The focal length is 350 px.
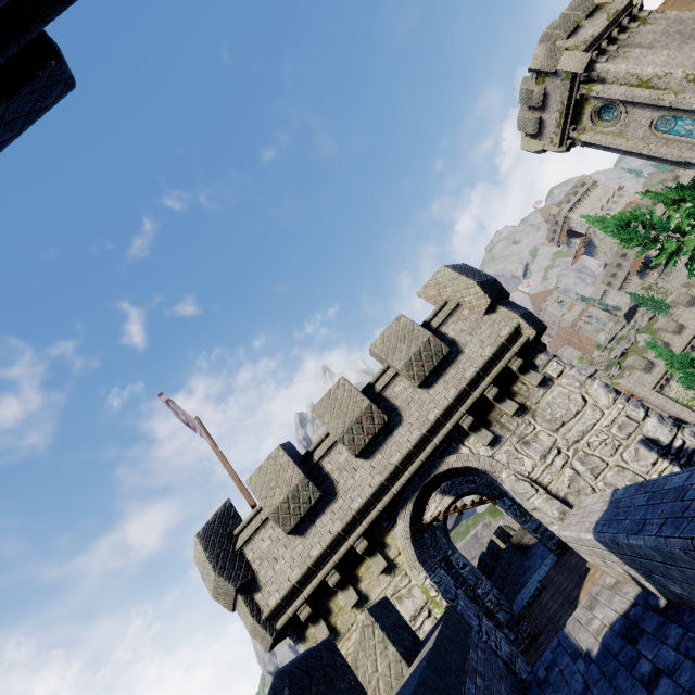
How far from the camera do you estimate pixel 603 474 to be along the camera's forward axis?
25.3 ft

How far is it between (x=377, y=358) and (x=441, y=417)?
2715mm

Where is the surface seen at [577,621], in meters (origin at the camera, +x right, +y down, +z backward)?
(4.31, 5.14, -6.52)

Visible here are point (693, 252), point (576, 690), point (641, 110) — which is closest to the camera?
point (576, 690)

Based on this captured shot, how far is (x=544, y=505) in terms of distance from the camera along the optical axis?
25.2ft

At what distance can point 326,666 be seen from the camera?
3922 mm

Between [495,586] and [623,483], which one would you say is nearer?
[623,483]

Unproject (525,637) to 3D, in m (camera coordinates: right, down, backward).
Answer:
(6.57, 10.74, -12.85)

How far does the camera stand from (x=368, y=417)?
30.1 feet

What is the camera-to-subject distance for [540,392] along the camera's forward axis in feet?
29.1

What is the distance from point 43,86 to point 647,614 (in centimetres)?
837

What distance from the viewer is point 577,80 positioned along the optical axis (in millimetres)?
24188

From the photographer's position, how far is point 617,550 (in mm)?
4348

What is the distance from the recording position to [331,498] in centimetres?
899

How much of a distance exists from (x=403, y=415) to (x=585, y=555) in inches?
182

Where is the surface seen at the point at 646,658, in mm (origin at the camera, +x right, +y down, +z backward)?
(3578, 3721, -4156)

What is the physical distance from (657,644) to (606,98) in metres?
32.1

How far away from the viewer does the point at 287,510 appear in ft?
29.0

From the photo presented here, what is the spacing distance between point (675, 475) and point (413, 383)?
19.8 ft

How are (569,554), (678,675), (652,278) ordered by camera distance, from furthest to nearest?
(652,278)
(569,554)
(678,675)

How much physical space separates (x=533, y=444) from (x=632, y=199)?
87.1 metres

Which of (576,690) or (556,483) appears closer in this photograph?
(576,690)

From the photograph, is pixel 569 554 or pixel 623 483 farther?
pixel 569 554
